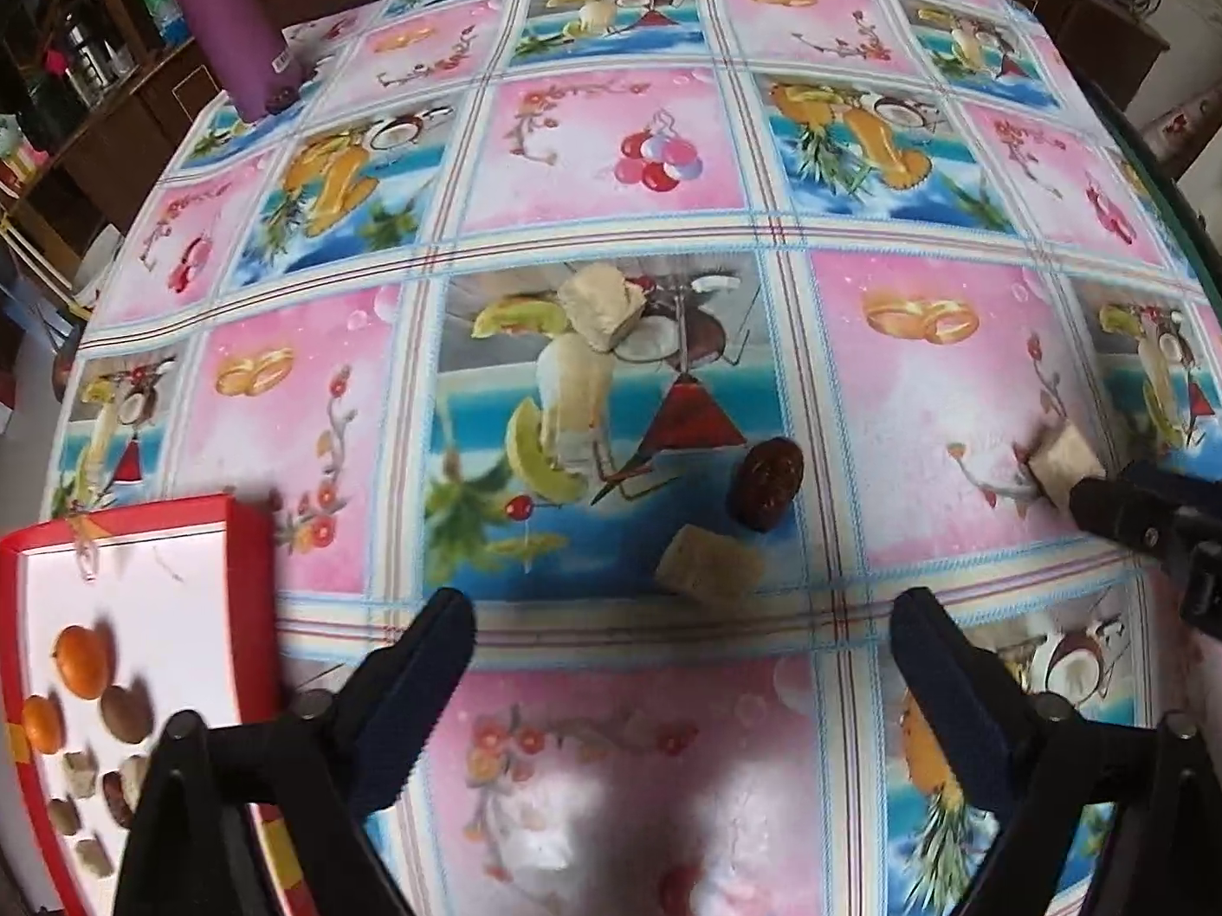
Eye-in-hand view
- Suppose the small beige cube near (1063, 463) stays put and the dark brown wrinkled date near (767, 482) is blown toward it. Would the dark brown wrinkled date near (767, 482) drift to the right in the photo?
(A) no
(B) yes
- B
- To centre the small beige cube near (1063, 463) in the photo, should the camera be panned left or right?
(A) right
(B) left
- A
